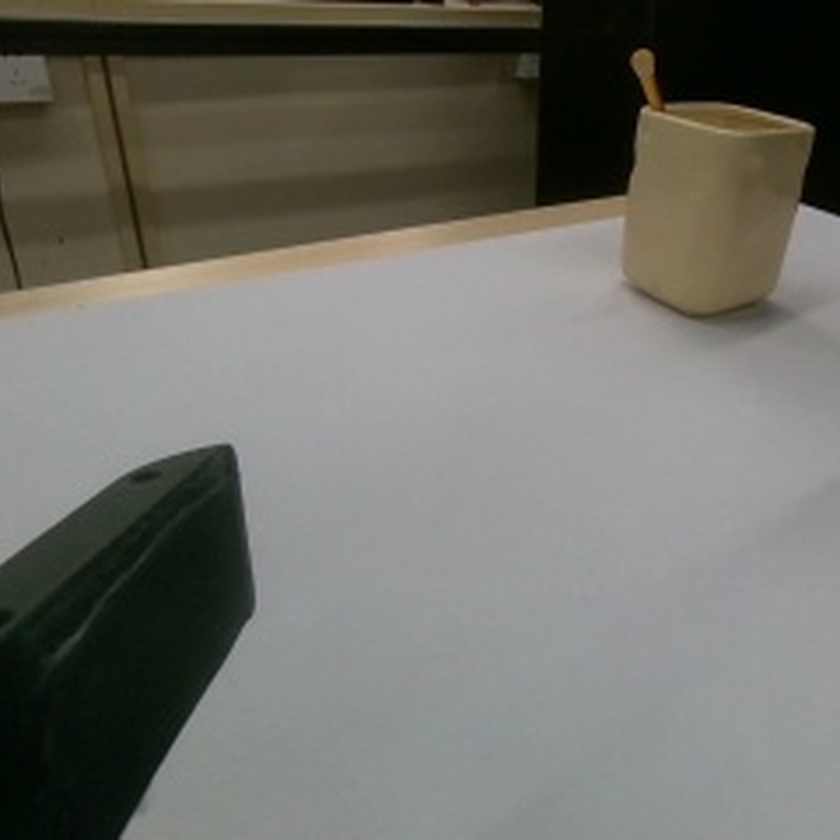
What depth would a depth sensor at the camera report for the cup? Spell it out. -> Forty-two centimetres.
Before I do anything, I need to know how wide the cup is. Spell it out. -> Ten centimetres.
